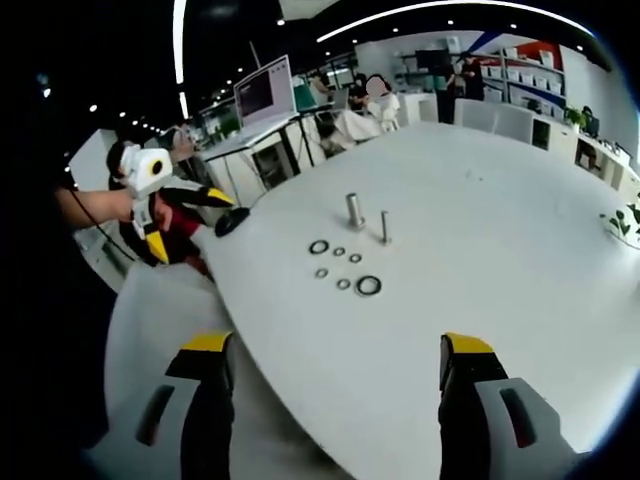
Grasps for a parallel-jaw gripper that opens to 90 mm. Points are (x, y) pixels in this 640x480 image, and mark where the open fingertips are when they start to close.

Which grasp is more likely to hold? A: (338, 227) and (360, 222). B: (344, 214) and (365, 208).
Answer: B

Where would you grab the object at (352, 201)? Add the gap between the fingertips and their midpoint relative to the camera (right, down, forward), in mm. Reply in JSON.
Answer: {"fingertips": [[344, 213], [364, 208]], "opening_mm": 35, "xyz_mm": [45, -57, 357]}

